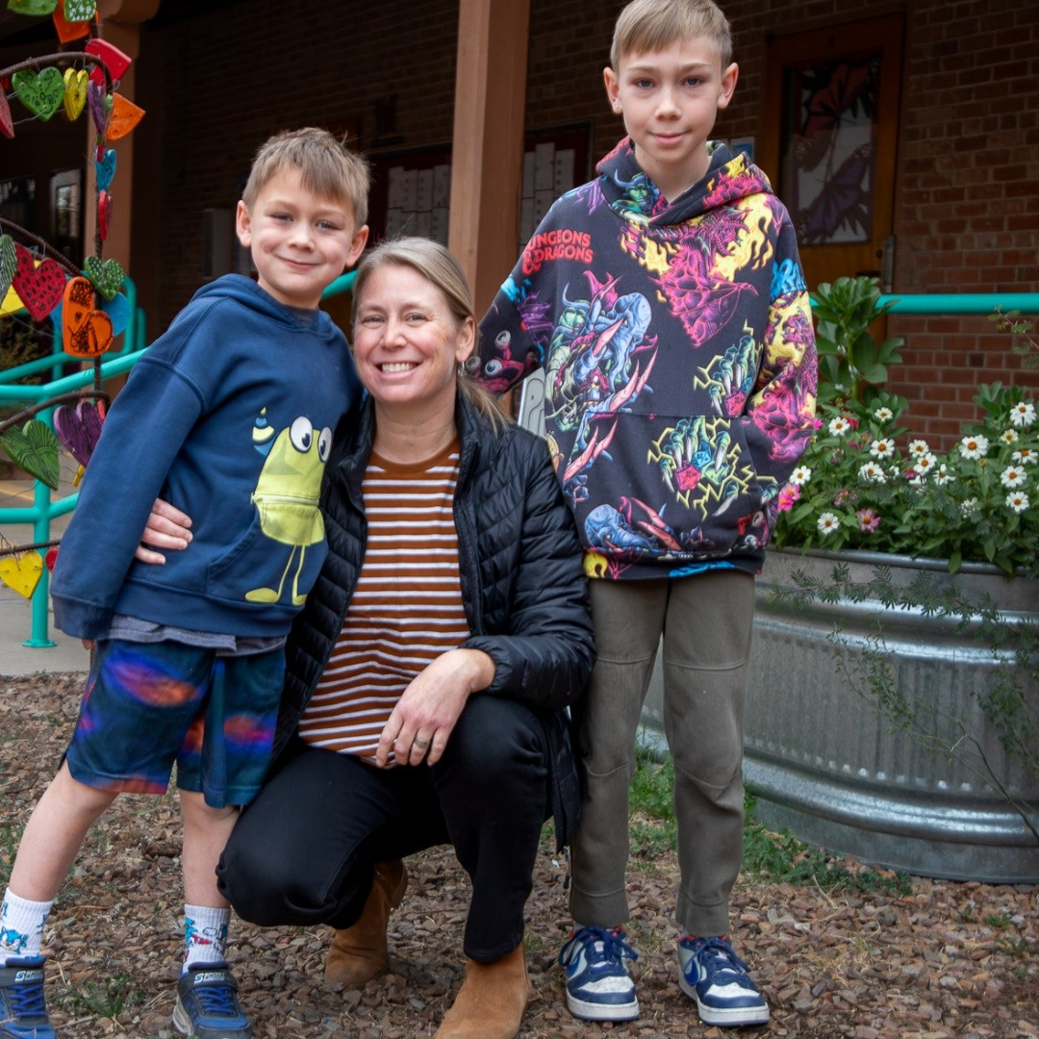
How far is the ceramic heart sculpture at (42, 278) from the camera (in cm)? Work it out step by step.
Opposite edges: (16, 245), (54, 307)
Real size ≈ 13.6 cm
Size in the image = √((54 − 16)² + (307 − 245)²) = 73 px
Focal length ≈ 1490 px
Distance from the camera = focal length × real size / size in the image = 1490 × 13.6 / 73 = 277.6 cm
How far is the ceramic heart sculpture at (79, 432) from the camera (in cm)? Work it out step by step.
Opposite edges: (83, 398), (83, 467)
Real size ≈ 12.7 cm
Size in the image = 467 − 398 = 69 px
Distance from the camera = focal length × real size / size in the image = 1490 × 12.7 / 69 = 274.2 cm
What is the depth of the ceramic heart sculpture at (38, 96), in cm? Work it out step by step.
Opposite edges: (12, 87), (65, 87)
Real size ≈ 10.0 cm
Size in the image = 65 − 12 = 53 px
Distance from the camera = focal length × real size / size in the image = 1490 × 10.0 / 53 = 281.1 cm
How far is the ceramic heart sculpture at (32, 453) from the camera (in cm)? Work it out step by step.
Opposite edges: (0, 435), (58, 482)
Real size ≈ 14.2 cm
Size in the image = √((58 − 0)² + (482 − 435)²) = 75 px
Distance from the camera = focal length × real size / size in the image = 1490 × 14.2 / 75 = 282.1 cm
